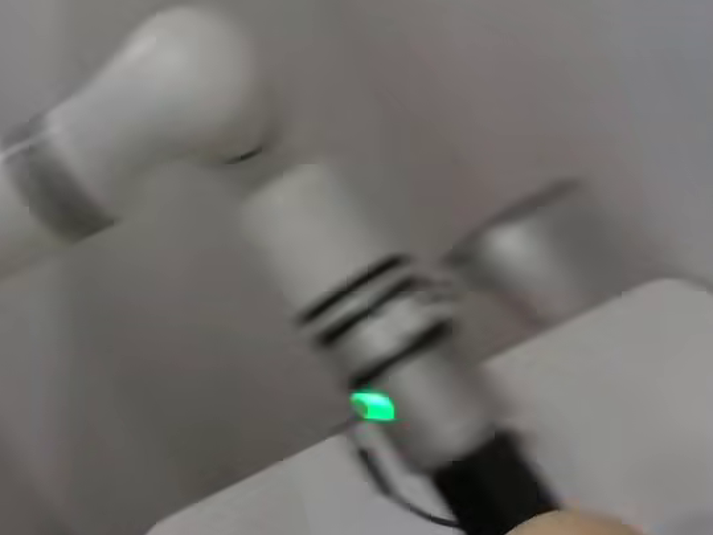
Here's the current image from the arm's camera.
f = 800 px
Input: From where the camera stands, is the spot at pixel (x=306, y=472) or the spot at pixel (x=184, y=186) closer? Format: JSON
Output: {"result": "spot at pixel (x=306, y=472)"}
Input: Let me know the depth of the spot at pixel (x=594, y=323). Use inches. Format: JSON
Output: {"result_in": 29.0}
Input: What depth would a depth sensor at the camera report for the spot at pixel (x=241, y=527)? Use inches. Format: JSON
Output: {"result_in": 26.9}
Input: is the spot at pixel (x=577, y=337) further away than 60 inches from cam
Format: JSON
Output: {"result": false}
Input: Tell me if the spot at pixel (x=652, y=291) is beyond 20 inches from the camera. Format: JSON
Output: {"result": true}
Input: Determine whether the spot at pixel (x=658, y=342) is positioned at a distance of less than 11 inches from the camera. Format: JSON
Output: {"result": false}
